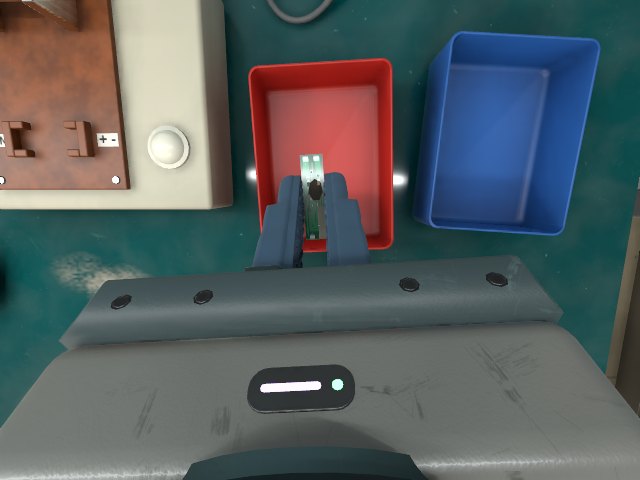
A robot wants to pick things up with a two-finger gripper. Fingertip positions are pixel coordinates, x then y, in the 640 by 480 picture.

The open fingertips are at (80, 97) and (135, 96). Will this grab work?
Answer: No

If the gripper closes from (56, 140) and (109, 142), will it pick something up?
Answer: Yes

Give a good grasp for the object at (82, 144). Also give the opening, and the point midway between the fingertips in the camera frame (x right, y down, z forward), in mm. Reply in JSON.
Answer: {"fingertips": [[55, 140], [109, 140]], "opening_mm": 38, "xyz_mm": [-170, -71, 213]}

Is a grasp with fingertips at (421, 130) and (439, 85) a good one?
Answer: No

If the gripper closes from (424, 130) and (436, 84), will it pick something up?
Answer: No

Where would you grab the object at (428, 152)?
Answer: [[518, 150], [580, 155]]

